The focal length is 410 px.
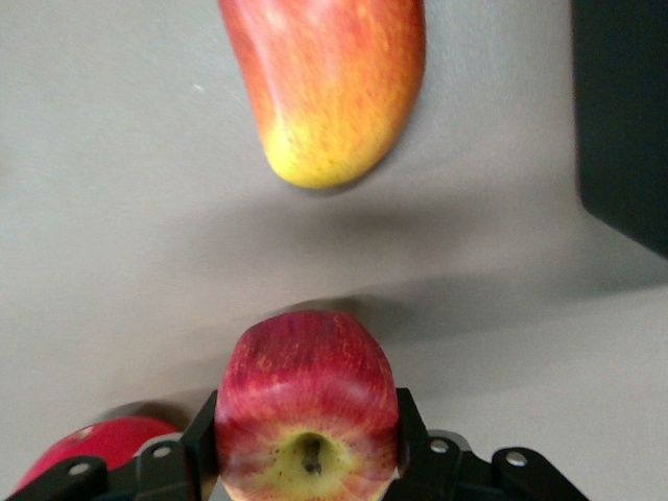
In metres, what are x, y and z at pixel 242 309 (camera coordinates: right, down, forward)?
(-0.044, 0.026, 0.190)

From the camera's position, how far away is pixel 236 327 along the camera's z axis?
0.193 m

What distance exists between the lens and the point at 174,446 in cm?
11.6

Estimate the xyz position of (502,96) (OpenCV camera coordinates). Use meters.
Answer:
(0.065, -0.062, 0.157)

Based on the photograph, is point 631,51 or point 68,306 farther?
point 68,306

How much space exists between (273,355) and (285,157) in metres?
0.064

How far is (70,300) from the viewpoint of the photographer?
0.633ft

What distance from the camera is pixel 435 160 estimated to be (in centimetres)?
16.5

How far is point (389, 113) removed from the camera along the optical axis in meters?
0.120

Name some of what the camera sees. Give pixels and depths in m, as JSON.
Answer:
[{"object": "apple", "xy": [306, 406], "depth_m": 0.120}]

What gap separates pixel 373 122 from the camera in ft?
0.392

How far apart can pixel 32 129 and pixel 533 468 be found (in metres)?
0.218

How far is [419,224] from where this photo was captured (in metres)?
0.174

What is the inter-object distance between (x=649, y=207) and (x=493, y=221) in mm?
57

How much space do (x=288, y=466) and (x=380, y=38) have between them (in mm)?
130

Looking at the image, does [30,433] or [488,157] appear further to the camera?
[30,433]

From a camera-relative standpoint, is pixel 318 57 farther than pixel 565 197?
No

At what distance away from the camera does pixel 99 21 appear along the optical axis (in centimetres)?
15.6
